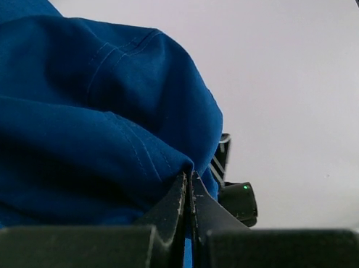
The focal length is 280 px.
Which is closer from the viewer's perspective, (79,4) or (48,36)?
(48,36)

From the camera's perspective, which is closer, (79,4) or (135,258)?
(135,258)

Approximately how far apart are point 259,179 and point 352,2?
1.713ft

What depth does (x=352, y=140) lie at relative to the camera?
75.3 centimetres

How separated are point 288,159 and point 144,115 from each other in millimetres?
691

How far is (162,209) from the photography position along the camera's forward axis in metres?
0.094

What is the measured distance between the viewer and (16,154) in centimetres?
14.5

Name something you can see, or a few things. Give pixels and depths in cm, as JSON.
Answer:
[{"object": "blue cloth", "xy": [65, 128], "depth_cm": 14.2}]

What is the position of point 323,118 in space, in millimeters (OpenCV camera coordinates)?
(391, -43, 755)

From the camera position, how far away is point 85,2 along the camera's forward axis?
799 millimetres

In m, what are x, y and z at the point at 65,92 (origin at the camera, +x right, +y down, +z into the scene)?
(-0.071, -0.026, 0.179)

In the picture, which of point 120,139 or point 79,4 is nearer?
point 120,139

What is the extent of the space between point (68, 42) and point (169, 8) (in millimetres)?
655

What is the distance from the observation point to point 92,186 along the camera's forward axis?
150mm

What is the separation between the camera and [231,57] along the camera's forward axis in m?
0.767

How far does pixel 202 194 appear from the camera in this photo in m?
0.110

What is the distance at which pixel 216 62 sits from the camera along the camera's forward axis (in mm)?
774

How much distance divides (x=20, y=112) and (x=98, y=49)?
62mm
